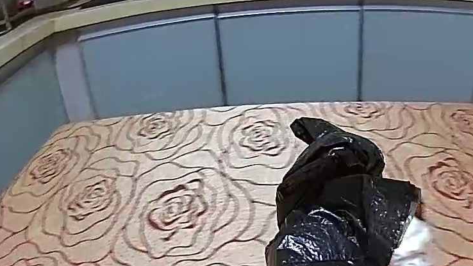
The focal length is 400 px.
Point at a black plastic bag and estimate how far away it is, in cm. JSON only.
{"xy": [343, 218], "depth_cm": 10.7}
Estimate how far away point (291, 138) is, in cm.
43.4
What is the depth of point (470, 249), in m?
0.29
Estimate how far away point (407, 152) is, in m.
0.41
